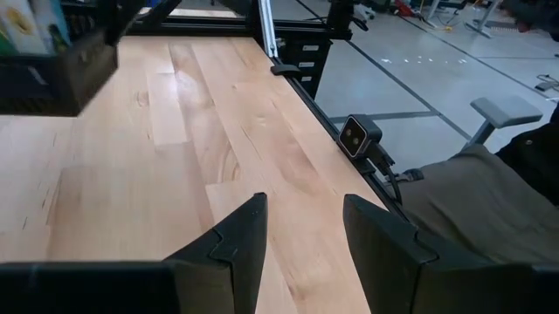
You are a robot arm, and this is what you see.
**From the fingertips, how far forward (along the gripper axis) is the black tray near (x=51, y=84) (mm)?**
96

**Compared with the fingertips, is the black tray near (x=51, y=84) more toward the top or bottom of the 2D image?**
top

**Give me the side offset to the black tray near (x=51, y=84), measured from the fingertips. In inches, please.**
left: 6.5

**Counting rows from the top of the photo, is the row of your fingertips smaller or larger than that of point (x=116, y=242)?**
smaller

